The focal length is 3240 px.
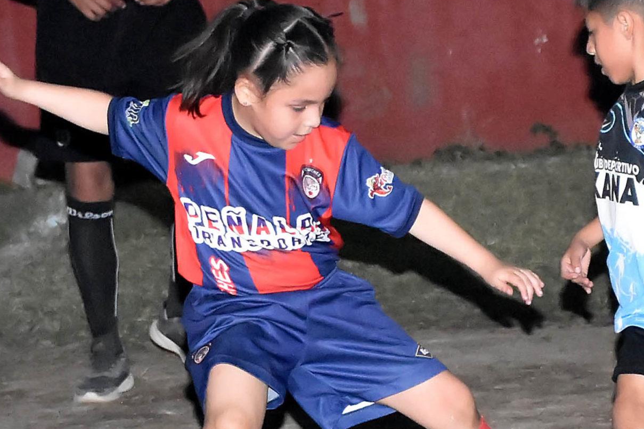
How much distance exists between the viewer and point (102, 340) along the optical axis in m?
10.9

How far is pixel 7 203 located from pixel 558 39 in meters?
2.86

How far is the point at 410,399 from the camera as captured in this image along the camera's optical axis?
7.64 m

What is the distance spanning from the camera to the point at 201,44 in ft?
25.3

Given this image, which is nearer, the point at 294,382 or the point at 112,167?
the point at 294,382

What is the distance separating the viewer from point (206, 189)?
765 cm

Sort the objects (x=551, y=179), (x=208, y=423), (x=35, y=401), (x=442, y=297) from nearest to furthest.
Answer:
(x=208, y=423), (x=35, y=401), (x=442, y=297), (x=551, y=179)

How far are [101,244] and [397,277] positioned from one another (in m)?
2.38

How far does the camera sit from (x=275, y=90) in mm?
7352

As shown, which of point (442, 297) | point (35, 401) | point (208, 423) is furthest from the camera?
point (442, 297)

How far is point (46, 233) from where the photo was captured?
593 inches

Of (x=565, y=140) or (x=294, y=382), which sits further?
(x=565, y=140)

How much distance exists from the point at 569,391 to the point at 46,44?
7.17 ft

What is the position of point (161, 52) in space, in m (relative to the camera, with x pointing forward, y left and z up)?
(11.03, 0.54, 0.55)

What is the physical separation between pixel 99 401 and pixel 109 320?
42 cm

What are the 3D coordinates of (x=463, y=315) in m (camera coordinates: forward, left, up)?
(12.18, -0.53, -0.38)

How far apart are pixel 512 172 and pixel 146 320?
12.3 feet

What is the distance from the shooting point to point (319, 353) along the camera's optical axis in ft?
25.0

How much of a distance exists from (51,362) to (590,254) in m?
3.32

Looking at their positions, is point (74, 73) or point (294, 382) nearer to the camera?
point (294, 382)

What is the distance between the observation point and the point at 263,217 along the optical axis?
761 centimetres

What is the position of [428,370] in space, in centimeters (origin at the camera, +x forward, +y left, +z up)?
(763, -25, -37)

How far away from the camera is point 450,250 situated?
7747 mm
